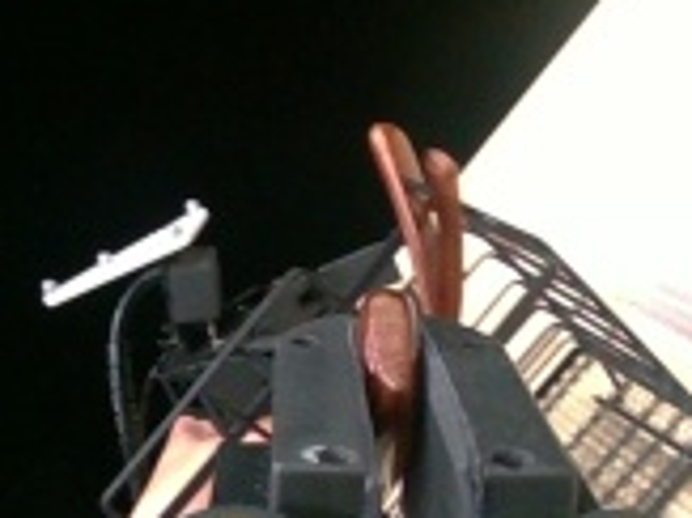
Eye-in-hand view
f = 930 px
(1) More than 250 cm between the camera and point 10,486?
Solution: No.
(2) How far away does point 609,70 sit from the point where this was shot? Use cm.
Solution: 52.5 cm, roughly.
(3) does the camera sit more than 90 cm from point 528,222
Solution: No.
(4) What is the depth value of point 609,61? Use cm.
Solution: It's about 52.9 cm away.
